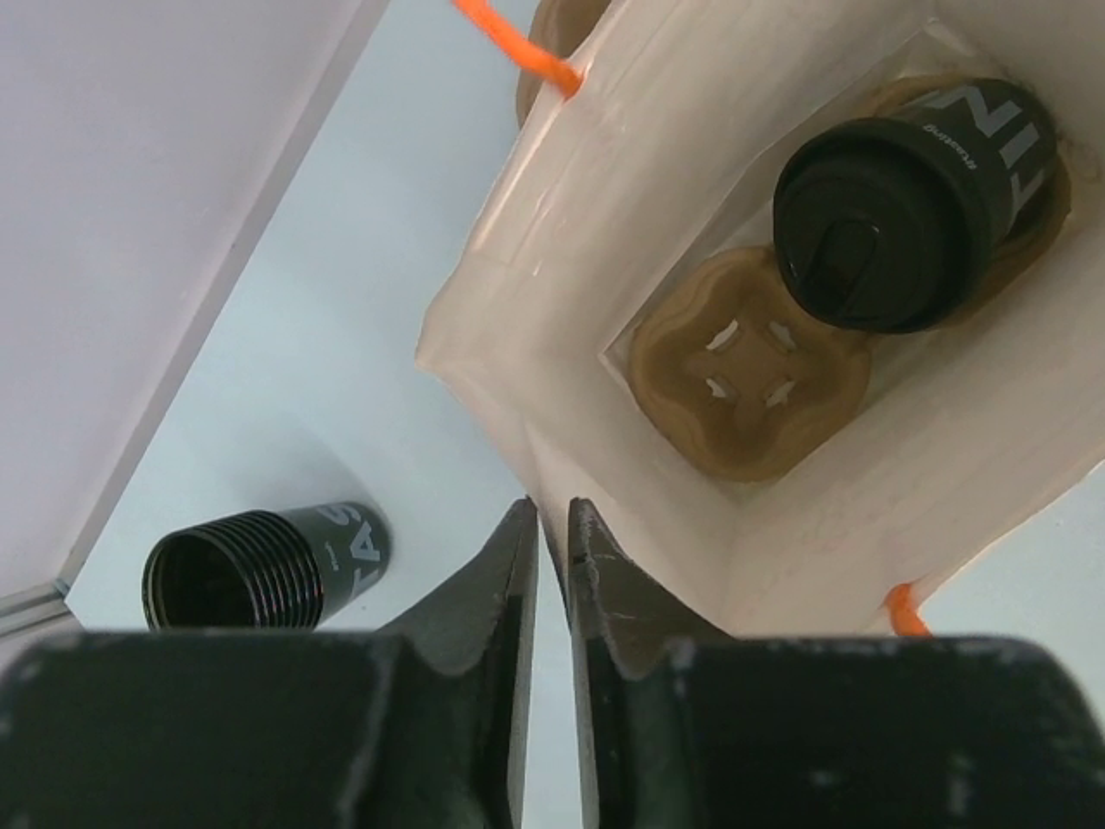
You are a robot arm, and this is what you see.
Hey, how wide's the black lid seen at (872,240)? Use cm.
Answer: 7.0
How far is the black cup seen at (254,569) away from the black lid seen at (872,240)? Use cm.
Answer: 33.5
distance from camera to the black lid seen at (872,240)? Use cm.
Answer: 25.5
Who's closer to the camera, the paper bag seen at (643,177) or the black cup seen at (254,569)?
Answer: paper bag
